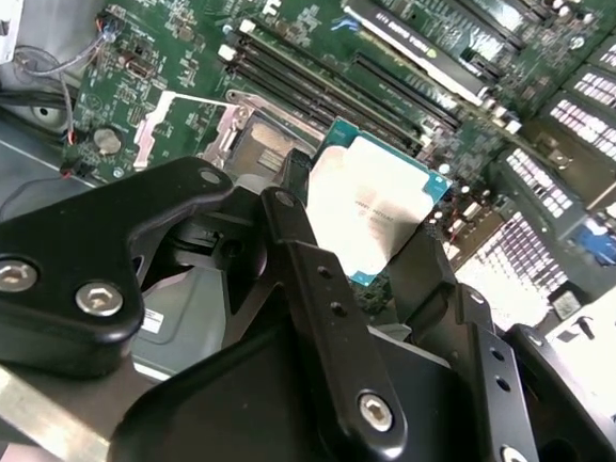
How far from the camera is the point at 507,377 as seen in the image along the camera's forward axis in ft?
0.286

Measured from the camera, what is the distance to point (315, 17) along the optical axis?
0.271 m

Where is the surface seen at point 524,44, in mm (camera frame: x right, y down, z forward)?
(141, -121, 271)

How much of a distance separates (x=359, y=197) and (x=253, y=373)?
0.284 ft

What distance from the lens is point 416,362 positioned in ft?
0.291

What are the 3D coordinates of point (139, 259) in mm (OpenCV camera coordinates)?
(-35, 6, 88)

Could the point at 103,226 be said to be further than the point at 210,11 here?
No

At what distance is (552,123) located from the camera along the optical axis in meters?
0.275

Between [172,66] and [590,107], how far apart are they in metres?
0.270

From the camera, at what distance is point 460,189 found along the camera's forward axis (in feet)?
1.072

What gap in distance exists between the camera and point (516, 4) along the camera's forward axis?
0.260m

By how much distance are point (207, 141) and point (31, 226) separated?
259mm

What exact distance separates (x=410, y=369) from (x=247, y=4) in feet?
0.848

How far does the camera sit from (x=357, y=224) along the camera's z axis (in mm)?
149

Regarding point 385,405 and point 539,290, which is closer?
point 385,405

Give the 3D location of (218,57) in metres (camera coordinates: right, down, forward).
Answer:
(-0.061, -0.118, 0.287)

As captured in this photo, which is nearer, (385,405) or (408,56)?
(385,405)

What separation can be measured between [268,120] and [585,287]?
22.4 centimetres

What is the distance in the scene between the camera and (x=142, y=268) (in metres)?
0.091

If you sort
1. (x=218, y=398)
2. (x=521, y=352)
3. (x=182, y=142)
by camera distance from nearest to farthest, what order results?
(x=218, y=398)
(x=521, y=352)
(x=182, y=142)

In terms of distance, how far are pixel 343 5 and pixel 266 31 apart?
81mm

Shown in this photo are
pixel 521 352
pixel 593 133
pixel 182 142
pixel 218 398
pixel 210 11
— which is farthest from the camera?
pixel 182 142

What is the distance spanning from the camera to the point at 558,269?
241 millimetres
